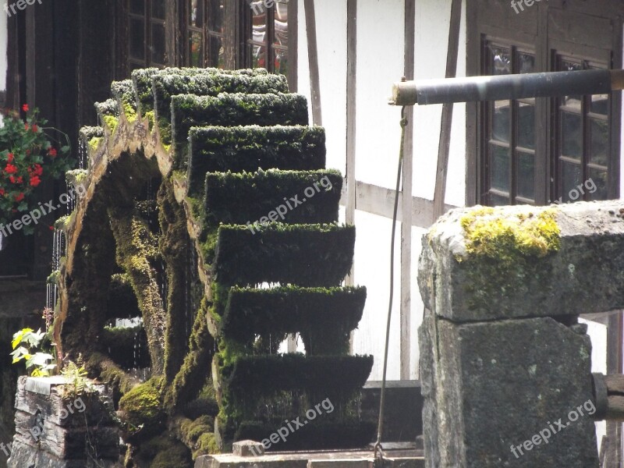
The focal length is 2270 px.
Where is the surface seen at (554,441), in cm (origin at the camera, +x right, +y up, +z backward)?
(57, -49, -537)

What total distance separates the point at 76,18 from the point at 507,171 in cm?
955

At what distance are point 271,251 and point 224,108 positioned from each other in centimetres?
101

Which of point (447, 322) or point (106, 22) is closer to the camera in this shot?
point (447, 322)

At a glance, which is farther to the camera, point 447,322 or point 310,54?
point 310,54

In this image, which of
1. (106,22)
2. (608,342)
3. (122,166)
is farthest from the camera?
(106,22)

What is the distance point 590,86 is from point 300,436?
3746 millimetres

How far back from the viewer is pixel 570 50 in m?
10.4

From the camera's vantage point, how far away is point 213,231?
10.0m

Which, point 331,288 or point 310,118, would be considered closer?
point 331,288

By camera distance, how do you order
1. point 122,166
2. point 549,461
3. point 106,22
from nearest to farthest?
point 549,461 → point 122,166 → point 106,22

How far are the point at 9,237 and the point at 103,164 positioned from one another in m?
7.96

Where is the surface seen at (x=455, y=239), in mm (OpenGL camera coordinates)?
(342, -12, -5395)

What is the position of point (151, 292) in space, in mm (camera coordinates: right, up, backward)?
(-913, -331, -12930)

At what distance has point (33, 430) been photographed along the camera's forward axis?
11.4 meters

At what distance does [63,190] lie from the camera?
20.4 metres

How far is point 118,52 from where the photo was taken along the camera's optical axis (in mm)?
20422

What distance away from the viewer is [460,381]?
17.5 feet

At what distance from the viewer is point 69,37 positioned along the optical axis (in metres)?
20.6

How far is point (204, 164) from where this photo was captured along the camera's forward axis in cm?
1024

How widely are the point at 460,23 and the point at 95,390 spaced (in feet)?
9.73

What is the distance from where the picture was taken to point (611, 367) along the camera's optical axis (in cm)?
972

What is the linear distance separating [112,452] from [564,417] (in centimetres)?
585
